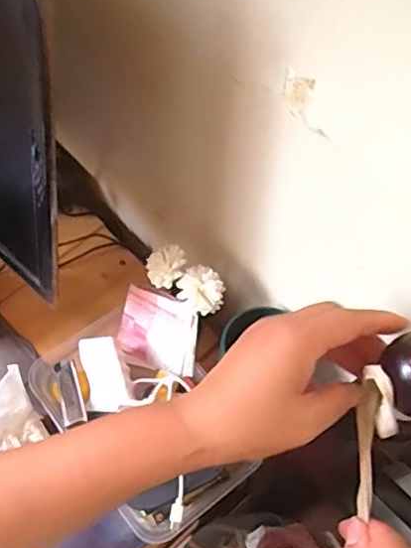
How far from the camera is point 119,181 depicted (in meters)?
0.64

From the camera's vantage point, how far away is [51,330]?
1.983ft

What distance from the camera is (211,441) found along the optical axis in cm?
30.5

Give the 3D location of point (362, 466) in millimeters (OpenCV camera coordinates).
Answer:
(98, 120, 354)

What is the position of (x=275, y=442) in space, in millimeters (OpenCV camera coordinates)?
(39, 95, 315)

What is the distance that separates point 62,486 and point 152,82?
337 millimetres

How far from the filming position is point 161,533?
1.520ft

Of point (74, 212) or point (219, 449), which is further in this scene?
point (74, 212)

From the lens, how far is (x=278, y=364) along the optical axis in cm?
31.7

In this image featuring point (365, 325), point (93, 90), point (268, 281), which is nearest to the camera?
point (365, 325)

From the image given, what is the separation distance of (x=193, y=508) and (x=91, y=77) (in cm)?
42.2

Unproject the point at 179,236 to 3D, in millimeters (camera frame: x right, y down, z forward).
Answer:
(-28, -37, 586)

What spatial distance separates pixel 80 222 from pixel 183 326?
0.20 metres

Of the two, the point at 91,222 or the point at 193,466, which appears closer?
the point at 193,466

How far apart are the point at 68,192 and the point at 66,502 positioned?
0.47 meters

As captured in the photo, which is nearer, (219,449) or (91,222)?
(219,449)

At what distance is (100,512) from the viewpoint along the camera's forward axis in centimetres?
31.1

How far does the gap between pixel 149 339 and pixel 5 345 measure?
0.16m

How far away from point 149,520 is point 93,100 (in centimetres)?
41.6

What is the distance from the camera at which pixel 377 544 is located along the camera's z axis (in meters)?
0.33

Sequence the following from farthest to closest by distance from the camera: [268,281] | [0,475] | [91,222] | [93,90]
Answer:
1. [91,222]
2. [93,90]
3. [268,281]
4. [0,475]

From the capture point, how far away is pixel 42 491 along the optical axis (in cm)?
29.2

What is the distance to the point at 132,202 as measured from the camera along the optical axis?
64.6cm
